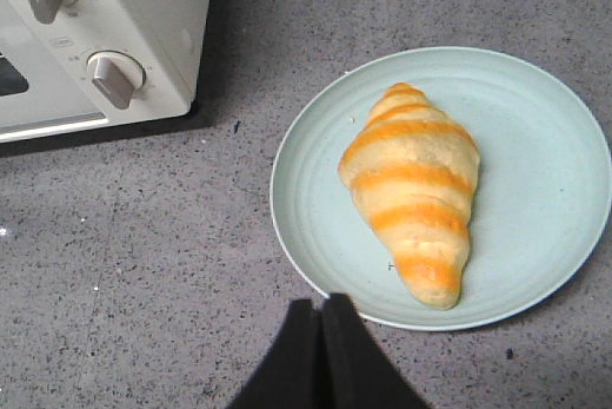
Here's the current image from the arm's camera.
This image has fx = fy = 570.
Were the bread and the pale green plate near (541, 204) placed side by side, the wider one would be the pale green plate.
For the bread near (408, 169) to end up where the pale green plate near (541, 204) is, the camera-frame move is 8.1 centimeters to the right, 2.1 centimeters down and 1.8 centimeters forward.
